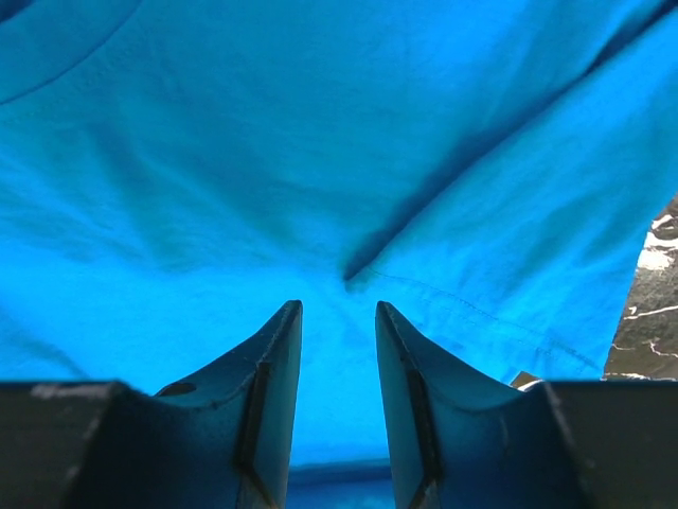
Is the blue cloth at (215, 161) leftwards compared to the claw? yes
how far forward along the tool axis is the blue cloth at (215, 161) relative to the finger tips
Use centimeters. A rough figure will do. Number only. 3
